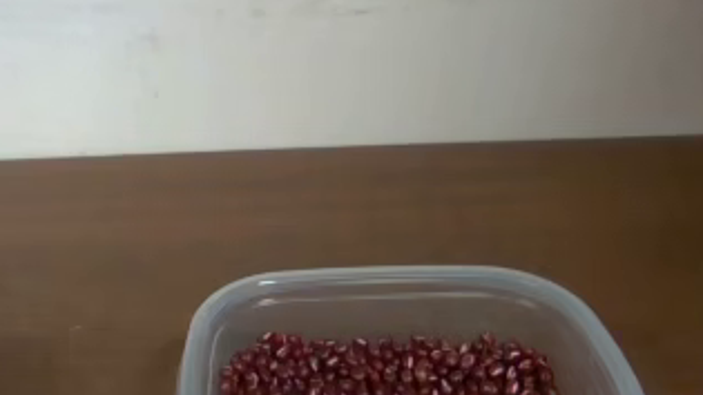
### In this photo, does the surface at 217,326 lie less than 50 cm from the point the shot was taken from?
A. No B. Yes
B

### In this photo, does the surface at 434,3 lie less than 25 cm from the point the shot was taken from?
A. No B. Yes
A

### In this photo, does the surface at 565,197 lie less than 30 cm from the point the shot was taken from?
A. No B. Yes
A

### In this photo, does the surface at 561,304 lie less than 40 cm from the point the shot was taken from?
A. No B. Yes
B

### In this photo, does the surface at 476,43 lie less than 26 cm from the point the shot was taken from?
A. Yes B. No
B

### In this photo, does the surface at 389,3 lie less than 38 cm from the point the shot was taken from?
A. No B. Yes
A

